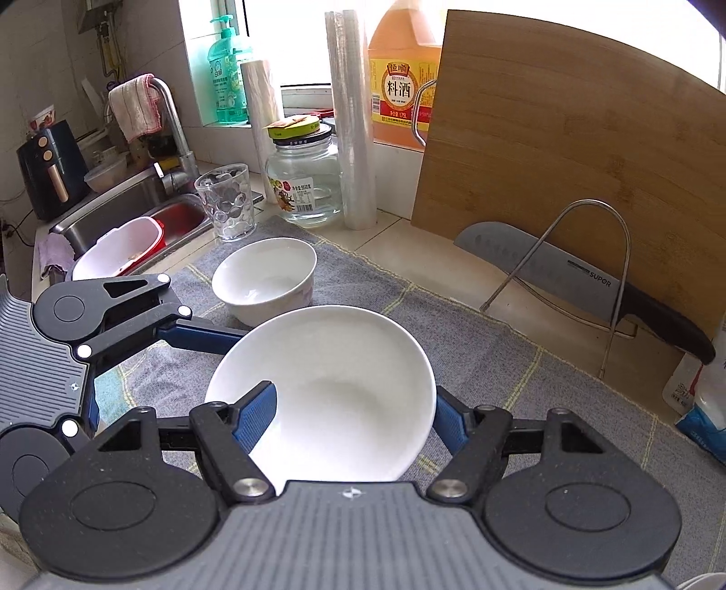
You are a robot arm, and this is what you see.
Input: Locate the bamboo cutting board and estimate the distance from the camera (meters). Don't guess: give "null" if it isn't shown.
Output: (576,172), 0.238 m
Input: need distance point (563,234) to the smaller white bowl near (266,279)
Measure in meters. Don't guess: give "null" if it isn't shown.
Output: 0.322 m.
